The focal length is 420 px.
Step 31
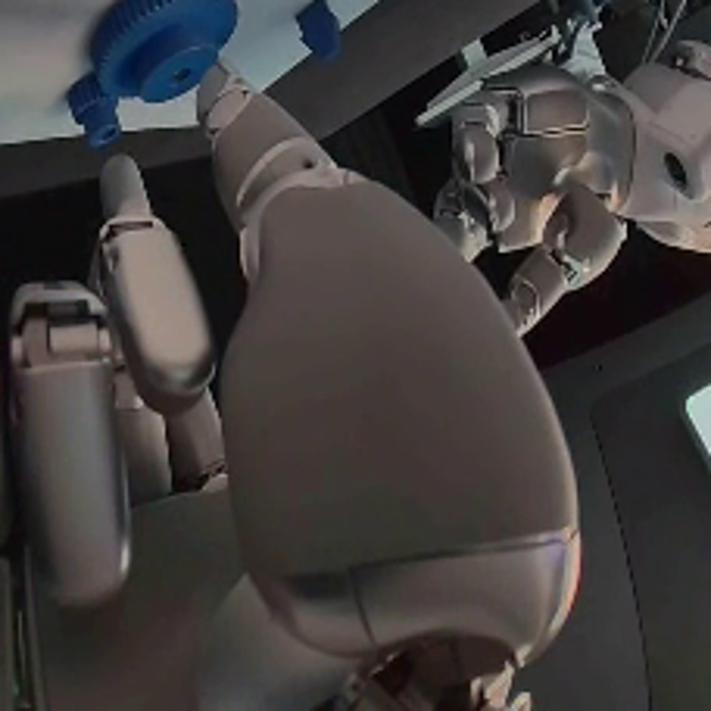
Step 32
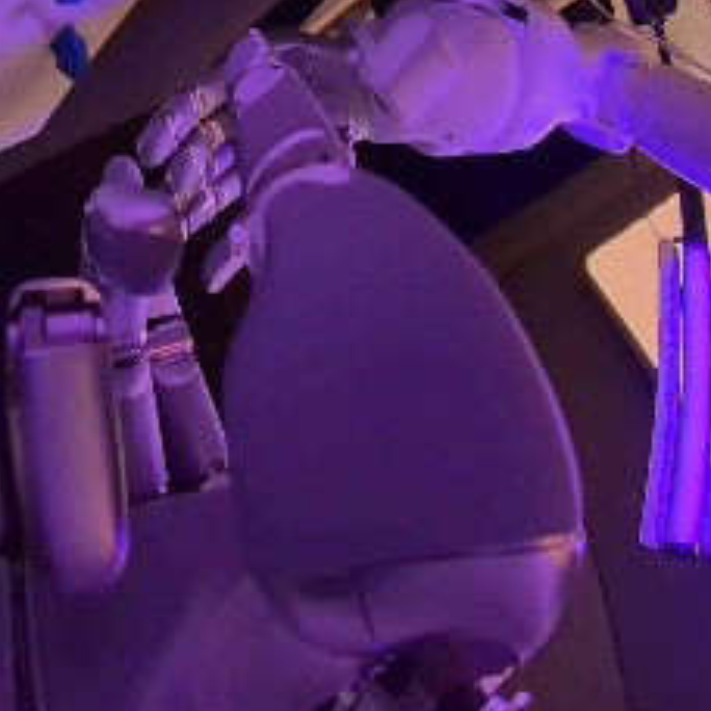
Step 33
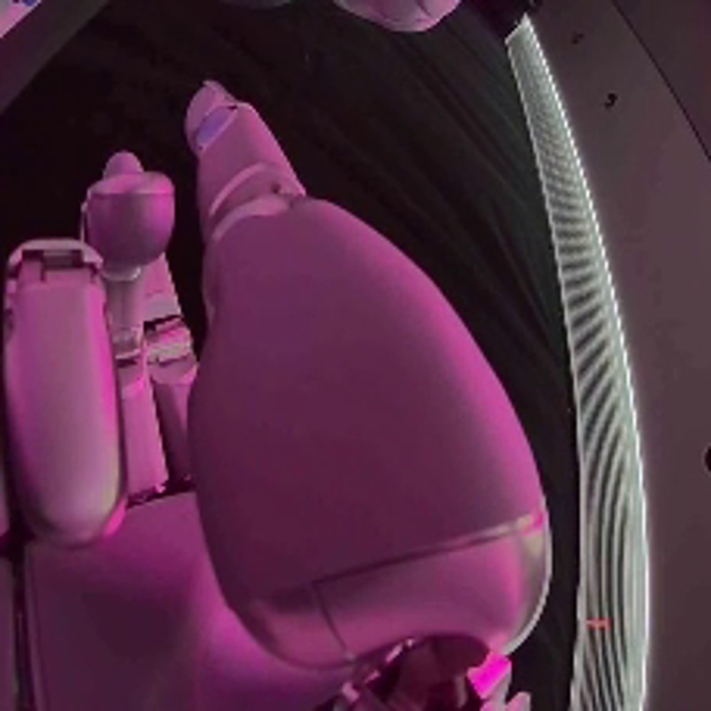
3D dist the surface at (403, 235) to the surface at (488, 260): 17 inches
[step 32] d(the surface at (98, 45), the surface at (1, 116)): 3 inches
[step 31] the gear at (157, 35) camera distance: 4 inches
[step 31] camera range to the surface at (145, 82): 5 inches
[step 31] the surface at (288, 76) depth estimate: 11 inches
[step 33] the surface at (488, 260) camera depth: 54 inches
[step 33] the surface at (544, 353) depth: 59 inches
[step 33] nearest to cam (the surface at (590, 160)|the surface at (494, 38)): the surface at (590, 160)
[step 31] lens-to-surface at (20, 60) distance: 4 inches
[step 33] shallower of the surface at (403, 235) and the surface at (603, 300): the surface at (403, 235)
